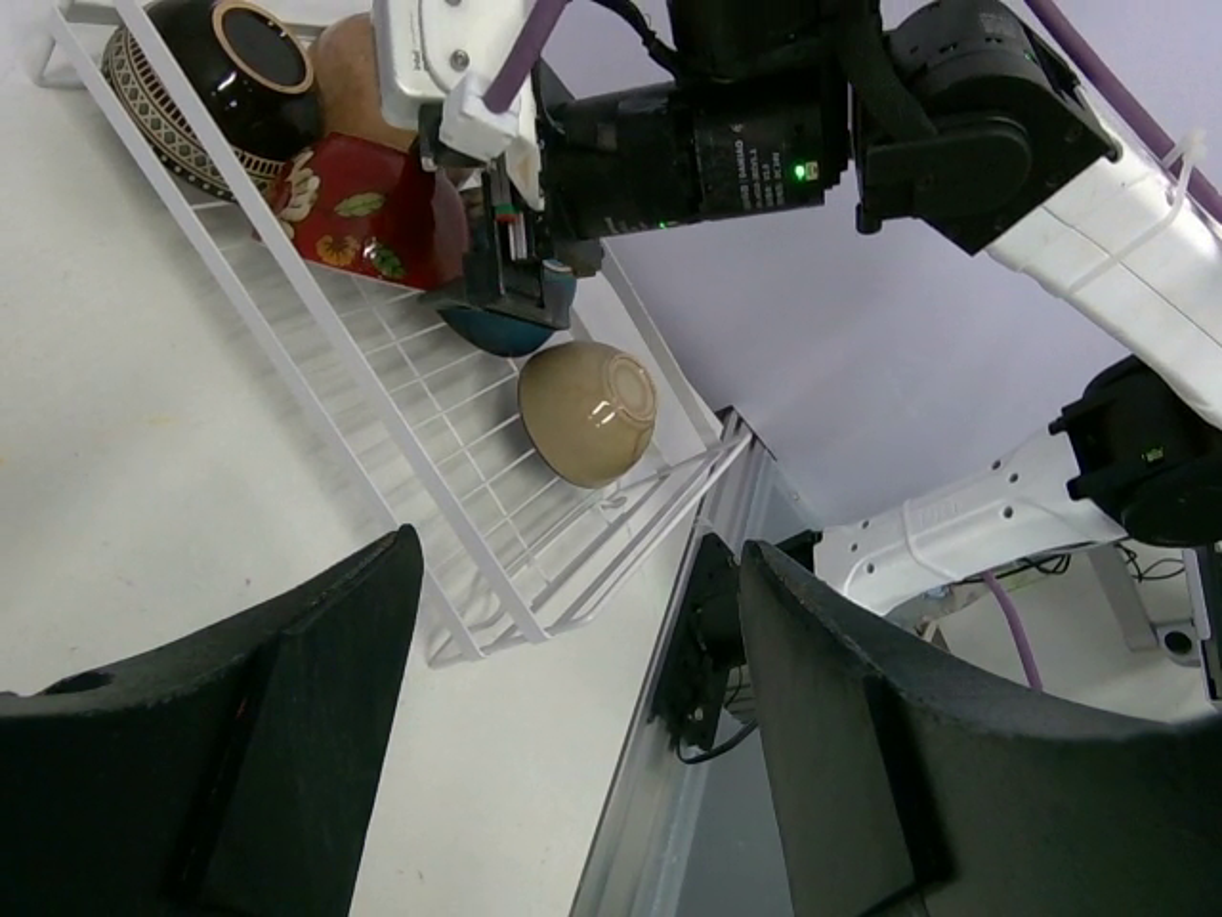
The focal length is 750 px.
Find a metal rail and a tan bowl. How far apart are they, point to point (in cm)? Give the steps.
Metal rail: pixel (669, 765), depth ≈ 57.7 cm
Tan bowl: pixel (589, 409), depth ≈ 51.0 cm
Difference in the image plane ≈ 27.7 cm
Depth difference = 57.7 - 51.0 = 6.7 cm
Distance = sqrt(difference in the image plane^2 + depth difference^2) = sqrt(27.7^2 + 6.7^2) = 28.5 cm
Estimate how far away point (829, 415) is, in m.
0.831
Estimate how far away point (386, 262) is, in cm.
36.3
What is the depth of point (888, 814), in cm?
7.1
